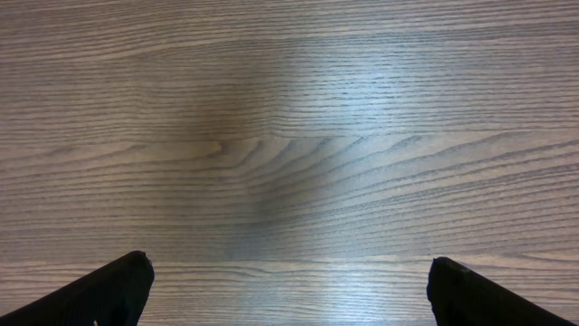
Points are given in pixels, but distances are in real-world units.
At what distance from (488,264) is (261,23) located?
317 mm

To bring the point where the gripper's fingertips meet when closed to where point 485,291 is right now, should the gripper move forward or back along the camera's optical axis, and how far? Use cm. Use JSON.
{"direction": "back", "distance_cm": 2.5}

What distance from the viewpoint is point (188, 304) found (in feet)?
1.011

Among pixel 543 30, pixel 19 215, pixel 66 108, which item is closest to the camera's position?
pixel 543 30

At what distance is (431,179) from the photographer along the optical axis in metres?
0.277

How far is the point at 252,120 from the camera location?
27.4cm

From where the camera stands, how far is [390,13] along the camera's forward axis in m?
0.254

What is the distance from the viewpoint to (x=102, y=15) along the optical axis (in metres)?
0.262

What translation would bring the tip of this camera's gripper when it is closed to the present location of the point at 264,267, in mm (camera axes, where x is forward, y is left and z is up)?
(203, 25, -72)

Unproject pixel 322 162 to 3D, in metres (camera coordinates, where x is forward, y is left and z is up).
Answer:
(0.278, -0.030, 0.001)

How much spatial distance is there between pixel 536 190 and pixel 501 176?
37 millimetres

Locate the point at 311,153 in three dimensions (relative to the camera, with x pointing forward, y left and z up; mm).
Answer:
(277, -20, 10)

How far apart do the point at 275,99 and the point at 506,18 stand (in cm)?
21.2

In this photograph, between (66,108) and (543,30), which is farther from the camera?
(66,108)

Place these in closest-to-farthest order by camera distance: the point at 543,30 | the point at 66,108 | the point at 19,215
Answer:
the point at 543,30
the point at 66,108
the point at 19,215

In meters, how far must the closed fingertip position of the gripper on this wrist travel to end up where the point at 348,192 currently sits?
0.195

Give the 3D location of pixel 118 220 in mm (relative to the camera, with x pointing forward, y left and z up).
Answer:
(295, 173, -57)

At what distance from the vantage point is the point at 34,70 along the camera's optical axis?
10.74 inches

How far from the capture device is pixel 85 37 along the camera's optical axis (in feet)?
0.873

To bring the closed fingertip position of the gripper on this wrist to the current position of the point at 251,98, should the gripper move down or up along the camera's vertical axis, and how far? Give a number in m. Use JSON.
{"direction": "up", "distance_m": 0.094}

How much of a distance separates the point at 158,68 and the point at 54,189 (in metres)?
0.164

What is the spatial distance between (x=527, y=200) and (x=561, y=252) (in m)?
0.065

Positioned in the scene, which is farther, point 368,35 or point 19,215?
point 19,215

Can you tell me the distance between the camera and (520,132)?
26.7cm

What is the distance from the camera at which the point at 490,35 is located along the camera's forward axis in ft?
0.833

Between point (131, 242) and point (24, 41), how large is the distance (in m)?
0.212
